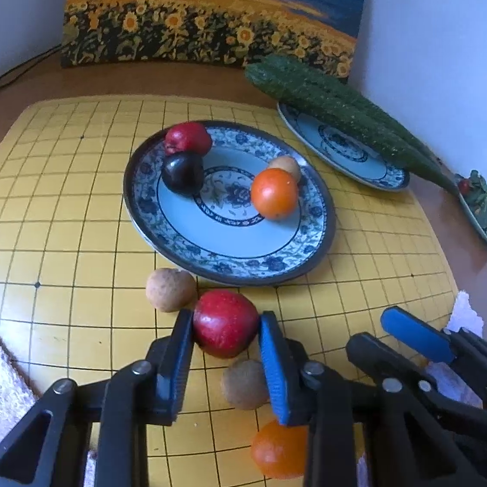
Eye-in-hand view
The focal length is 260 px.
Would sliding the brown fruit at (171, 290) leftward in the image start closing the horizontal gap to the orange at (278, 451)?
Answer: no
Tearing strips off a print of this image starting at its bottom, which of the red apple or the orange at (278, 451) is torn away first?
Answer: the orange
If this photo were printed on thin paper and held up to a light, would the brown fruit at (171, 290) look to the right or left of the orange at (278, 451) when seen from the front?
Answer: left
If the goal is to get the fruit plate at (149, 218) farther from the photo's vertical midline, should I tap its left or right side?
Answer: right
